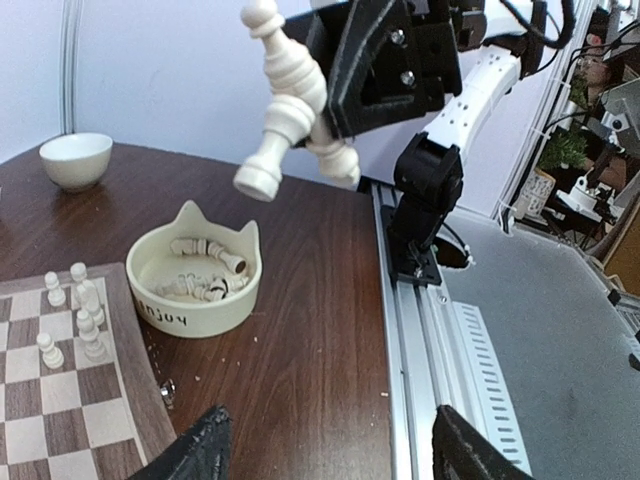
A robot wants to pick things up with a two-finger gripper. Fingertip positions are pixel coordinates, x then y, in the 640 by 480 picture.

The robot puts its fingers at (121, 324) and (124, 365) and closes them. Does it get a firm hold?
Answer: No

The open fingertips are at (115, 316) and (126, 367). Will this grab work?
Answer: No

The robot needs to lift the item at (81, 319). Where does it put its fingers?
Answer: [[84, 377], [99, 317]]

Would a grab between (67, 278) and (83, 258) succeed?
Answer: No

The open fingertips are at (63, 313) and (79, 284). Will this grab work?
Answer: No

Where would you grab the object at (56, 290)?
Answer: [[48, 307], [66, 283]]

